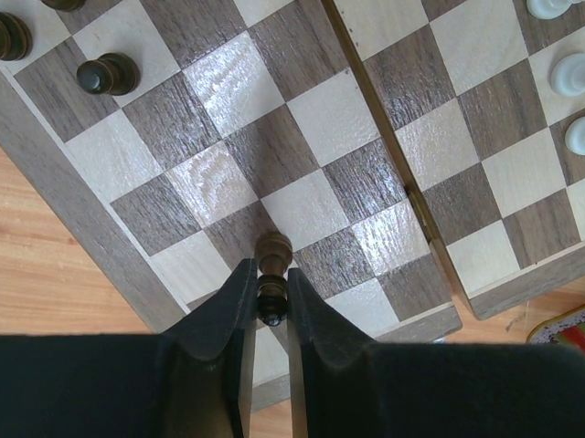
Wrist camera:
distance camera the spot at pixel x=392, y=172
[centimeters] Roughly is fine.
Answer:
Around 17 cm.
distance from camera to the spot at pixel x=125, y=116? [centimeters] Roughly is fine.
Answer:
Around 16 cm.
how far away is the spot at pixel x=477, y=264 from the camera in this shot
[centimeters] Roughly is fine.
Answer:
Around 19 cm.
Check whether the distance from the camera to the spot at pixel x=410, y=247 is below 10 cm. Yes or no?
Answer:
No.
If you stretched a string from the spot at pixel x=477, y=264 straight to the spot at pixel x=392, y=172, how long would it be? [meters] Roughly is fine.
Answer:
Around 0.06 m.
